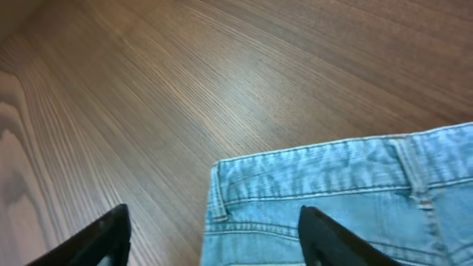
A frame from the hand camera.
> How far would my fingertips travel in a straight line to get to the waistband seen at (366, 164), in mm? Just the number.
134
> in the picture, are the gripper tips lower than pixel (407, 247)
no
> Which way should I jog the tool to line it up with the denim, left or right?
right
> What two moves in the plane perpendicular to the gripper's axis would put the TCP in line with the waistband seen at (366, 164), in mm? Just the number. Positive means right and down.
(103, 29)
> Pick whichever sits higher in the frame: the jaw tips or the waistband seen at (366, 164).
the waistband seen at (366, 164)
